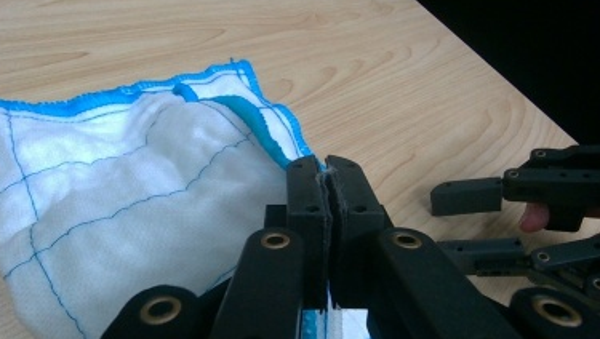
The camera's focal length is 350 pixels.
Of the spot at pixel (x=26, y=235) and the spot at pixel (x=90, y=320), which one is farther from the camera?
the spot at pixel (x=26, y=235)

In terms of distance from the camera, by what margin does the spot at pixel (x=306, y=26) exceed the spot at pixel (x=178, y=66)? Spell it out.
three inches

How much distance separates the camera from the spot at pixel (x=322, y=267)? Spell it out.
three inches

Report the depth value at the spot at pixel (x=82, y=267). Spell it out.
five inches

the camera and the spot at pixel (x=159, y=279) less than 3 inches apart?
no

